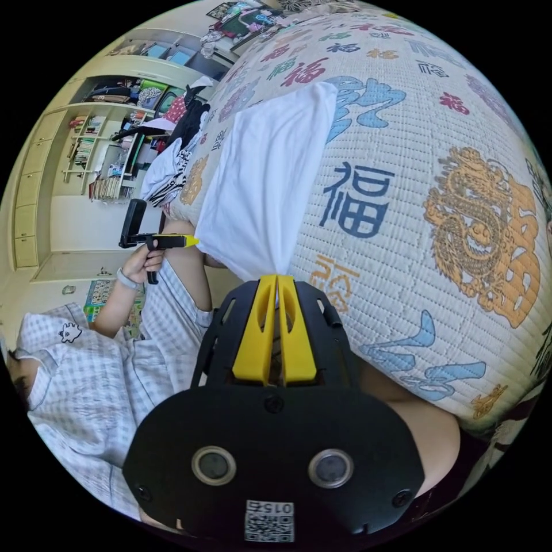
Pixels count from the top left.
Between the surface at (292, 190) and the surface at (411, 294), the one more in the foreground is the surface at (411, 294).
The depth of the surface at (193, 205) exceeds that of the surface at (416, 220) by 26.4 centimeters.
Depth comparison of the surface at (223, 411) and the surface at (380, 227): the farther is the surface at (380, 227).
